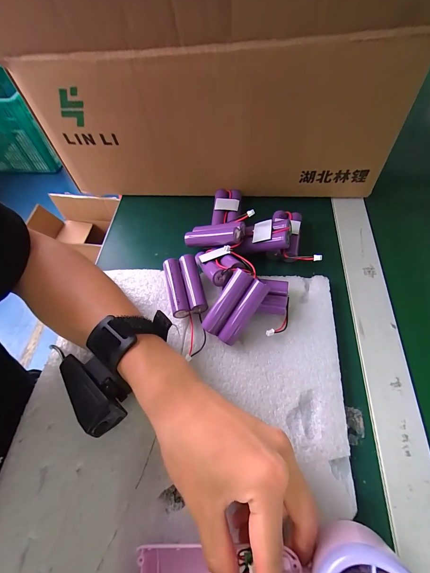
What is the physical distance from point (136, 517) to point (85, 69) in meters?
0.397

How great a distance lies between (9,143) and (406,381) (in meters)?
2.027

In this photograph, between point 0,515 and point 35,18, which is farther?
point 35,18

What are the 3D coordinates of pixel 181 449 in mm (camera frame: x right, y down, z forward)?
(-20, 99, 154)

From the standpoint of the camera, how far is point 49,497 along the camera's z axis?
0.195 metres

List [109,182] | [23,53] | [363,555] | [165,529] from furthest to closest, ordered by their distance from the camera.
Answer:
[109,182]
[23,53]
[165,529]
[363,555]

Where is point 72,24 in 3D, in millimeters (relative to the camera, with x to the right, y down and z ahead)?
(-116, -212, 233)

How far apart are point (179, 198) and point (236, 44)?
18.4 cm

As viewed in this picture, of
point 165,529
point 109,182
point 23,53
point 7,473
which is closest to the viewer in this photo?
point 165,529

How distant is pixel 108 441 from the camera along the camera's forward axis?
0.215 meters

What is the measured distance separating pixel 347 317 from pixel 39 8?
0.376 m

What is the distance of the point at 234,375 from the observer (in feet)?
0.786

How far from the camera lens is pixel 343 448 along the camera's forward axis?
20.1 cm

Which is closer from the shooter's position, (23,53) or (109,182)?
(23,53)

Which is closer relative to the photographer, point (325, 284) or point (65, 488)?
point (65, 488)

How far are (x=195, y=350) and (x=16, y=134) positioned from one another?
181.1 cm

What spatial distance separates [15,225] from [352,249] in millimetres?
356

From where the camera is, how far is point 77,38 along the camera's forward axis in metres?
0.247

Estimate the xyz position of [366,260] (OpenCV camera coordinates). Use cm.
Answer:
(17.6, -2.9, 31.1)

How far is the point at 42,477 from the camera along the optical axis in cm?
20.2

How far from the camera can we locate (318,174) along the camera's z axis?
34.0cm

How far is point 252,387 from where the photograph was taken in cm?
23.2

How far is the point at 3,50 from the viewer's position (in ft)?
0.869
